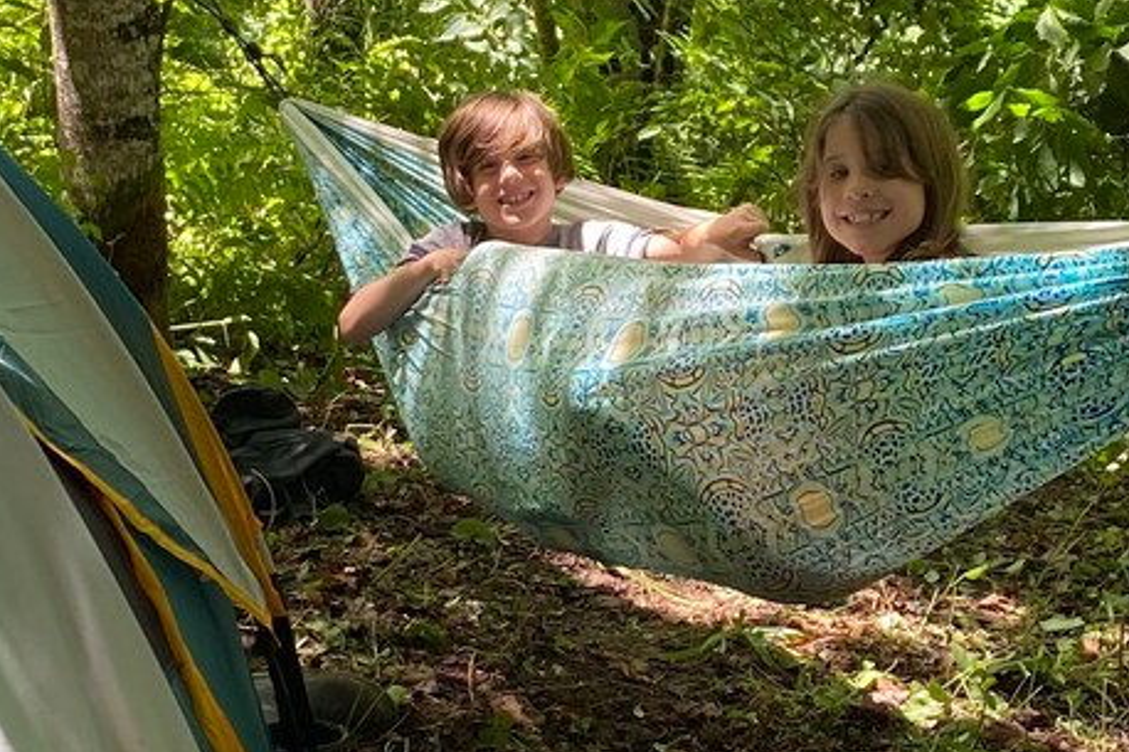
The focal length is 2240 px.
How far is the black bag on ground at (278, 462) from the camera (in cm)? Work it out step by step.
Opposite edges: (242, 381), (305, 519)
Real span ≈ 25.8 cm
Apparent span = √((305 − 242)² + (519 − 381)²) = 152 px
Depth = focal length × real span / apparent span = 2240 × 25.8 / 152 = 380.2 cm
